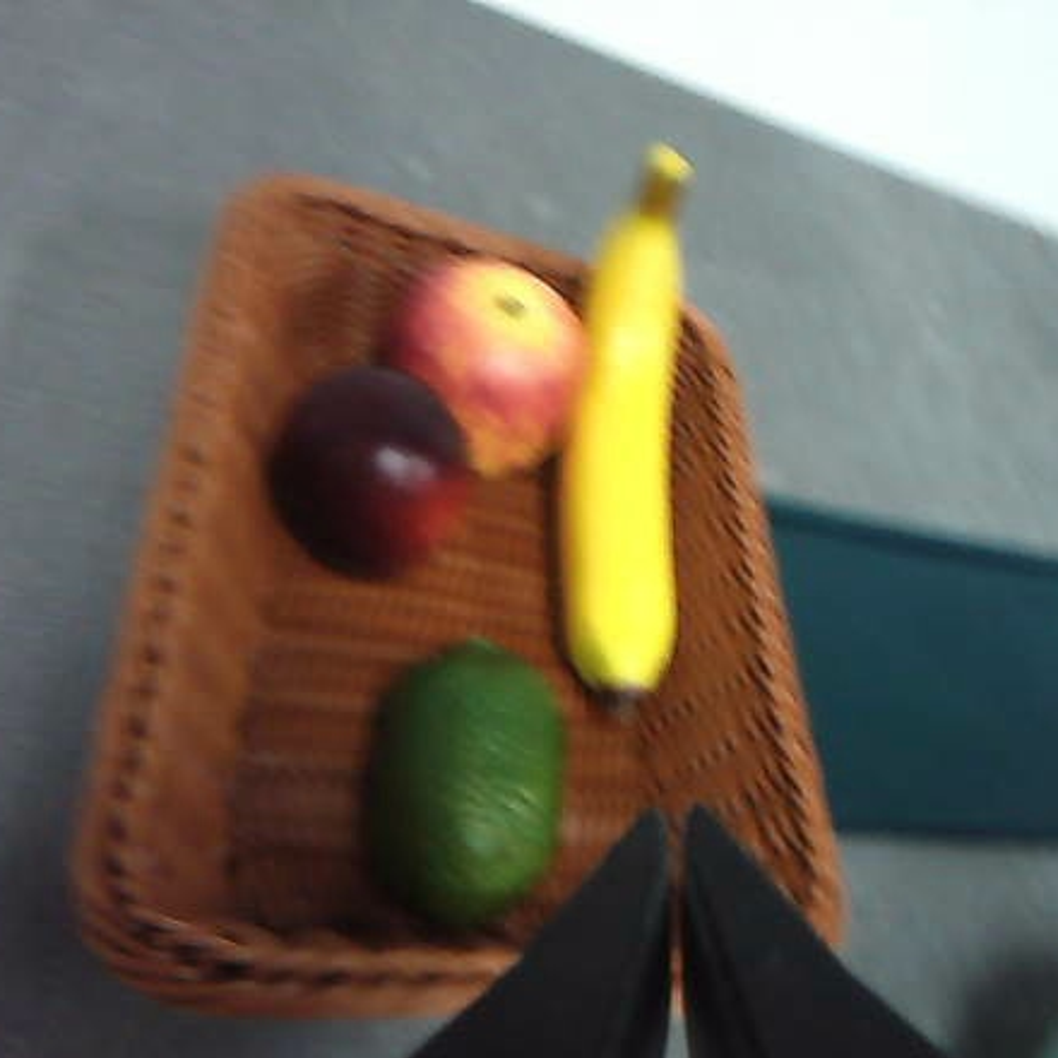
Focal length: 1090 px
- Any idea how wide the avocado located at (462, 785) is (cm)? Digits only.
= 5.4
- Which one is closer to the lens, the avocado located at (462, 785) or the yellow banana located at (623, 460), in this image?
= avocado
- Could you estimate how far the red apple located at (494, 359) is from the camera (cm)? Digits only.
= 36.6
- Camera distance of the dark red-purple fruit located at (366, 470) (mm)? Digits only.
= 328
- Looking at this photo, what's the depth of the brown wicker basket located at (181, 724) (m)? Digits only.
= 0.270
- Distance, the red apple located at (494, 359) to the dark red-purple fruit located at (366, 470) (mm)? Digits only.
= 64
